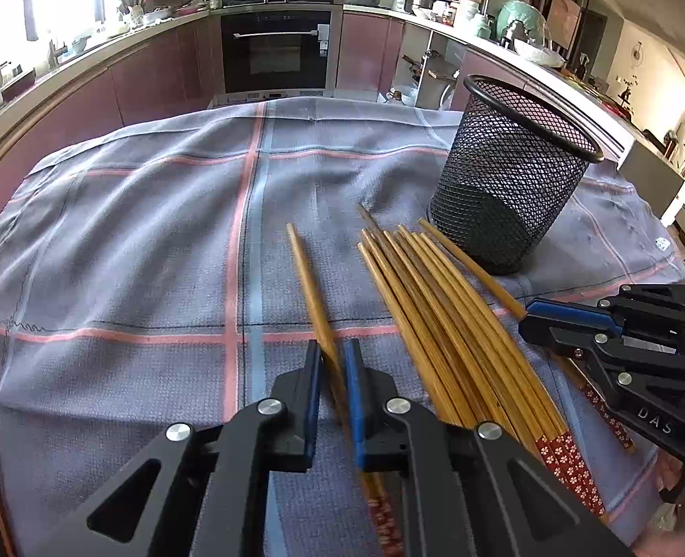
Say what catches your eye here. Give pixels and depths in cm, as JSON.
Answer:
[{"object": "oven", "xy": [276, 51], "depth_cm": 162.3}, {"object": "grey checked cloth", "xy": [135, 249], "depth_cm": 14.5}, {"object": "single chopstick", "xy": [309, 289], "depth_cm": 14.6}]

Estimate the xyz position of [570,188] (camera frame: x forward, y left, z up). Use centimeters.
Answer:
(11.9, -12.2, 4.7)

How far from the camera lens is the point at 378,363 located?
132 millimetres

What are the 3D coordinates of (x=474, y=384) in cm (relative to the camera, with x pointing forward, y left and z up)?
(12.1, -6.0, -4.8)

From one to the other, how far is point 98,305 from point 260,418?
122 mm

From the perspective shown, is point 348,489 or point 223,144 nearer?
point 348,489

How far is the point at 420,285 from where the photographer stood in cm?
15.5

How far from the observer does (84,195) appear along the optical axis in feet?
0.547

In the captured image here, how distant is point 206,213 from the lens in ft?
0.558

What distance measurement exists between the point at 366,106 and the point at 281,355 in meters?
0.274

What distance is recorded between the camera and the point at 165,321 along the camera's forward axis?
0.127 metres

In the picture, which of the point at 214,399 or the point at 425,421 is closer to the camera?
the point at 425,421

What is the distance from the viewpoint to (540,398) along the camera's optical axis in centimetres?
11.3

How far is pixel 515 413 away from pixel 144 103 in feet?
4.163

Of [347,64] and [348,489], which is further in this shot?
[347,64]

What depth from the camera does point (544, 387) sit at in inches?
4.64

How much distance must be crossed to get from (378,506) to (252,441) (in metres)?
0.070

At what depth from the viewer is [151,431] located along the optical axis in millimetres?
94
